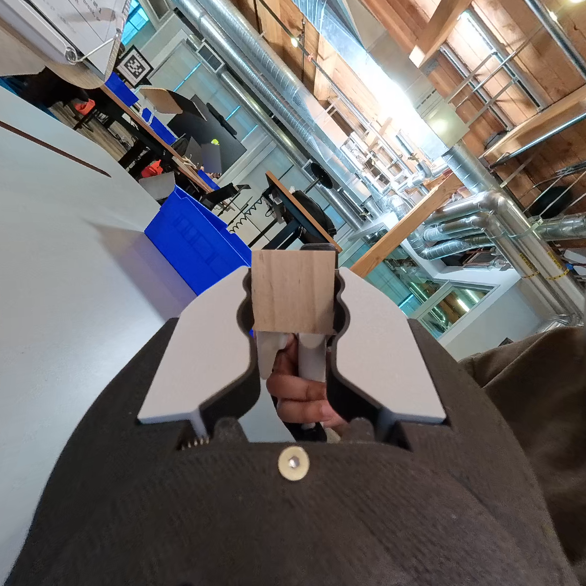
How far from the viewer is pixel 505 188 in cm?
269.9

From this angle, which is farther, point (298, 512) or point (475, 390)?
point (475, 390)

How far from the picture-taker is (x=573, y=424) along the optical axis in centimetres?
24.9

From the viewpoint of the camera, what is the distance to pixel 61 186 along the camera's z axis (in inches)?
14.02

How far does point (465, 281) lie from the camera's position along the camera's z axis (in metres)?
3.561

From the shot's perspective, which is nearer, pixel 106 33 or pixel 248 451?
pixel 248 451

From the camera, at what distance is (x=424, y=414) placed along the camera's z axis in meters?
0.063

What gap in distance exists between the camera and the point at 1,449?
0.123m

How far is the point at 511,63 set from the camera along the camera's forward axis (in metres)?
2.157

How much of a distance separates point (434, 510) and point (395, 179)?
15.518 ft

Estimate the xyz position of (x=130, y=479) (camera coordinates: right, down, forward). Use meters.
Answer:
(-0.032, 0.037, 0.052)

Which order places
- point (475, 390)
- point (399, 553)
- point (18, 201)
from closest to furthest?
1. point (399, 553)
2. point (475, 390)
3. point (18, 201)

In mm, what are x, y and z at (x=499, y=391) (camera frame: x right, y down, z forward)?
(258, 123, 318)

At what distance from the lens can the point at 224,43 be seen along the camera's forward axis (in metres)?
4.802

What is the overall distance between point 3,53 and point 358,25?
2.616m

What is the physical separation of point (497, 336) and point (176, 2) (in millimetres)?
7701

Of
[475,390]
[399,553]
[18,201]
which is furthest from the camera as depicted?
[18,201]

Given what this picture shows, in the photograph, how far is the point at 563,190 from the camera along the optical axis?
244.7 centimetres

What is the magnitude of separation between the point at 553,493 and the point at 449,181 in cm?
338.1

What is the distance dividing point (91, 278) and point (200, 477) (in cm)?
28.6

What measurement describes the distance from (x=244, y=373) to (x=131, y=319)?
0.241 m

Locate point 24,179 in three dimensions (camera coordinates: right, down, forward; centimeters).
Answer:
(-30.8, -13.1, 29.9)
